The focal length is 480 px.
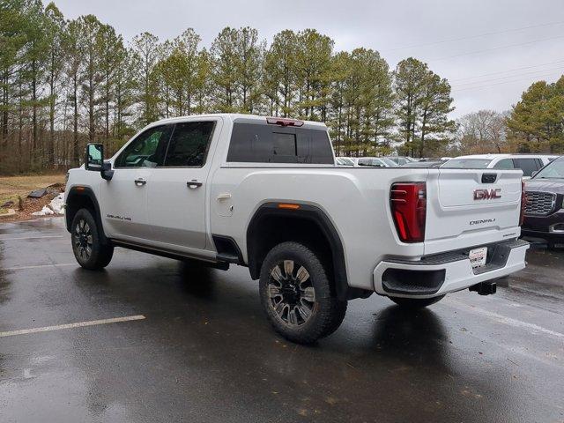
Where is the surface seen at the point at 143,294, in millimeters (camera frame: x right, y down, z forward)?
(-1617, 970, 5645)

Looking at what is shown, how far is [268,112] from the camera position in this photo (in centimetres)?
4228

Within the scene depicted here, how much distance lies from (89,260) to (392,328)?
13.8ft

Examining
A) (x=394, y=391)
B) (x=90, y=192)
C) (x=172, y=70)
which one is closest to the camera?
(x=394, y=391)

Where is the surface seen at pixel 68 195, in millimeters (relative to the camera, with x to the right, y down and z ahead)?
(-3036, -232, 6883)

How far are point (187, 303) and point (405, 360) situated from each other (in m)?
2.50

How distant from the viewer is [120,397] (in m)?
3.20

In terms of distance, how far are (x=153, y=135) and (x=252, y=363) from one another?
3146 millimetres

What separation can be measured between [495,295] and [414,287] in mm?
2963

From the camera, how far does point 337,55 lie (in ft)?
150

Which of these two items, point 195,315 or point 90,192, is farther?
point 90,192

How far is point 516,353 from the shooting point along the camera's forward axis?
4047 millimetres

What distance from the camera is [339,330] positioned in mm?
4539

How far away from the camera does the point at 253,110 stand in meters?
41.2

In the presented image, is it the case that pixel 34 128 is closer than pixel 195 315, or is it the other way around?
pixel 195 315

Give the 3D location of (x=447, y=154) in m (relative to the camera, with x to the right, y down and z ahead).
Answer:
(19.47, -6.70, 57.09)

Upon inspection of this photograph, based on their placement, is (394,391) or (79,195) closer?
(394,391)

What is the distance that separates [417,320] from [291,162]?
7.05ft

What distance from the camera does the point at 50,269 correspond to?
6.88 metres

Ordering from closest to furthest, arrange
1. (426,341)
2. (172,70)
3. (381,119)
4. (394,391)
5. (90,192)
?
(394,391) → (426,341) → (90,192) → (172,70) → (381,119)

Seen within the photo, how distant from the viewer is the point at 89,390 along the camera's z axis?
328 cm

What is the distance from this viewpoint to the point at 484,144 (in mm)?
67625

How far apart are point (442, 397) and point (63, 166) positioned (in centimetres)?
4877
